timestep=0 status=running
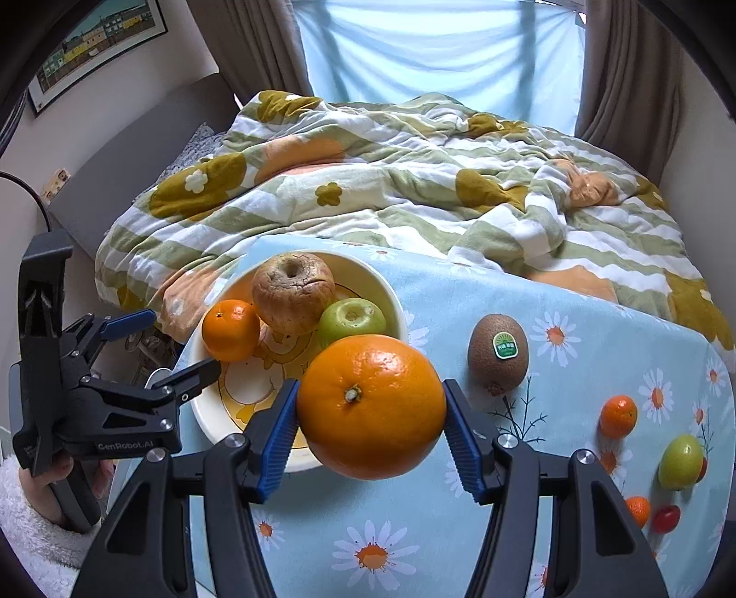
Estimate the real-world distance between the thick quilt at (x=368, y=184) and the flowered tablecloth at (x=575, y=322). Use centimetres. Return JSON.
{"result_cm": 53.0}
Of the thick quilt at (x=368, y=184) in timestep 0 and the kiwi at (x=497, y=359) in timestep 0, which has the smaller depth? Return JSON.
{"result": "kiwi"}
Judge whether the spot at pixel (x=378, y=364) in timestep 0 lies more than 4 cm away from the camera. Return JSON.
{"result": true}
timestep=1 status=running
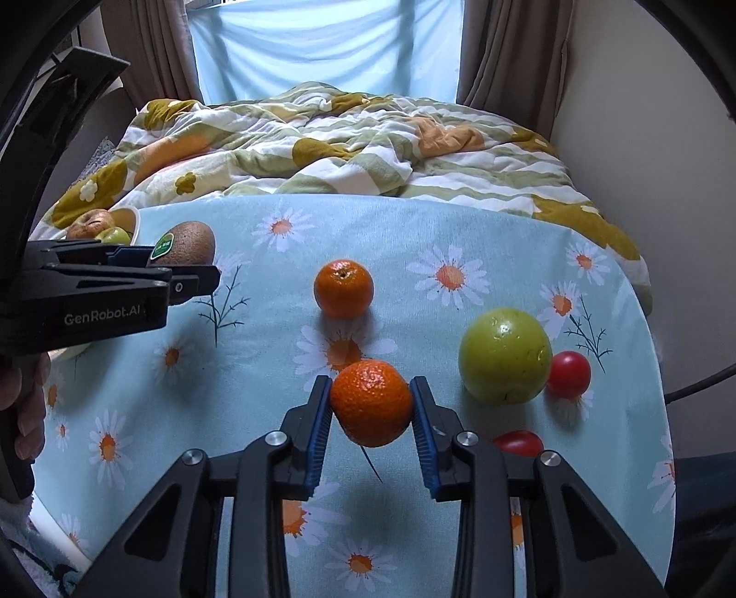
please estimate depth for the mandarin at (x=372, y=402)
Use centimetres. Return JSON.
{"result_cm": 9.8}
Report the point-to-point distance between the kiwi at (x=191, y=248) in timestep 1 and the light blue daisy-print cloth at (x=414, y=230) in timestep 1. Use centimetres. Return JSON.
{"result_cm": 16.9}
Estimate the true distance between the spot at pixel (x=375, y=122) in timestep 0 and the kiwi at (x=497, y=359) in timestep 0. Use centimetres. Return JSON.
{"result_cm": 77.8}
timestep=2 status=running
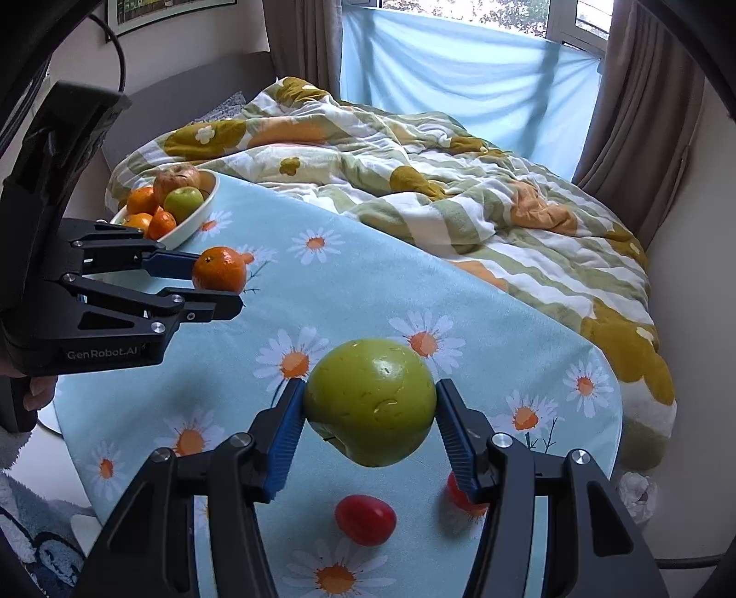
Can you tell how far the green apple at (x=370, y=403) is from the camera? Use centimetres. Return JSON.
{"result_cm": 9.4}
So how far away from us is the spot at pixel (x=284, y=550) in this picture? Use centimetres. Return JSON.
{"result_cm": 12.2}
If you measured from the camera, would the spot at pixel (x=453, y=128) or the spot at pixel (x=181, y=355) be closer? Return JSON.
{"result": "spot at pixel (x=181, y=355)"}
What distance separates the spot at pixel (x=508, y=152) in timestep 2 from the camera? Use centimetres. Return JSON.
{"result_cm": 86.0}
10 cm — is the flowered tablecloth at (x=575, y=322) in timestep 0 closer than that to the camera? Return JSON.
{"result": false}
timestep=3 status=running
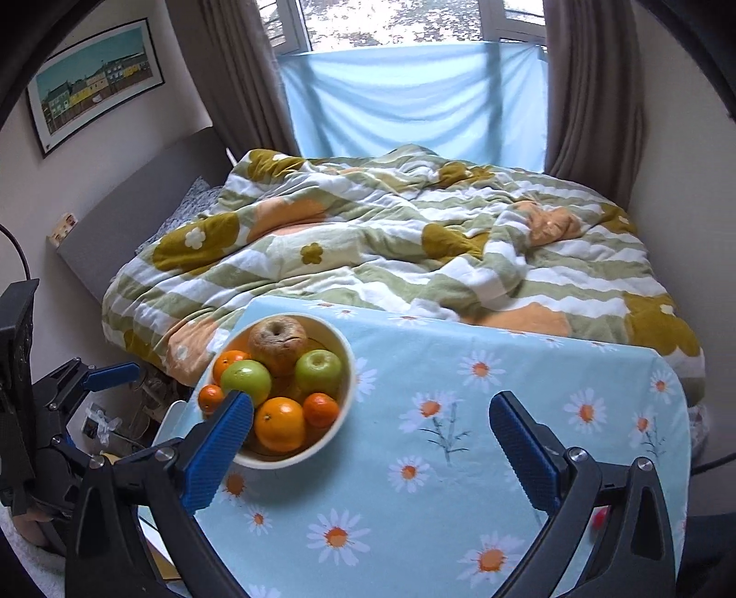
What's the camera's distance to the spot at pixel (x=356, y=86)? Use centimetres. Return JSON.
{"result_cm": 105.3}
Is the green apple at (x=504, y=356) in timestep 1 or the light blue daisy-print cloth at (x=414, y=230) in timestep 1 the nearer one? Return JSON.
{"result": "green apple"}
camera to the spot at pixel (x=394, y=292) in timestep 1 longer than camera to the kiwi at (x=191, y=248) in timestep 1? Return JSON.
{"result": true}
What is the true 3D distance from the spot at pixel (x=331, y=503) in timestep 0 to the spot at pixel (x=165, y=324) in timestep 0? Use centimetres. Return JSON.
{"result_cm": 68.5}
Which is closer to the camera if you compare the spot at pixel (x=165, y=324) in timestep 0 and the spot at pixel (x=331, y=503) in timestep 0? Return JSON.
{"result": "spot at pixel (x=331, y=503) in timestep 0"}
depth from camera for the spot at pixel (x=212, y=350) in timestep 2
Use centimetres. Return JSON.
{"result_cm": 20.2}
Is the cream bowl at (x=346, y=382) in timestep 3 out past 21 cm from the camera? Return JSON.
{"result": true}
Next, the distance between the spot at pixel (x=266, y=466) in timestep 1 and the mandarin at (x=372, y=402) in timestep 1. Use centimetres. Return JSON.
{"result_cm": 4.5}
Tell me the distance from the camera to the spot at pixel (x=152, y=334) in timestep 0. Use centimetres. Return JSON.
{"result_cm": 93.7}
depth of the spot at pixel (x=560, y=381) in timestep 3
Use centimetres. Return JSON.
{"result_cm": 27.0}
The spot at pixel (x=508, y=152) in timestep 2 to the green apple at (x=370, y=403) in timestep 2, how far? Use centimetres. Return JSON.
{"result_cm": 114.4}
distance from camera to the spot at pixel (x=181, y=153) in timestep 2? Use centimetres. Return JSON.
{"result_cm": 72.3}
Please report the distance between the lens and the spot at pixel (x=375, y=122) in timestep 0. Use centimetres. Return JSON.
{"result_cm": 68.5}
